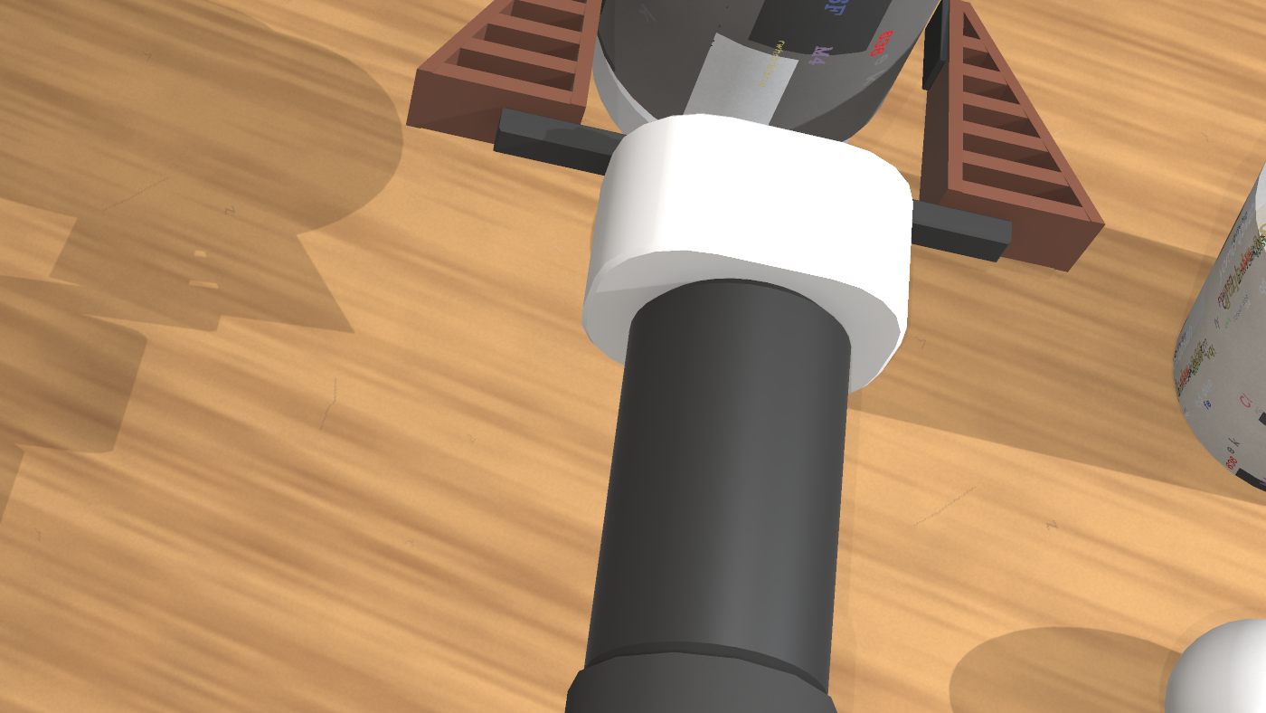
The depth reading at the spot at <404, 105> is 57.5 cm.
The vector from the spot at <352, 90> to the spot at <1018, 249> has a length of 23.6 cm.
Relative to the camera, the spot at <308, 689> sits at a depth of 48.8 cm.
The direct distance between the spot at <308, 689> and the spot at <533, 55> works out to 18.0 cm.
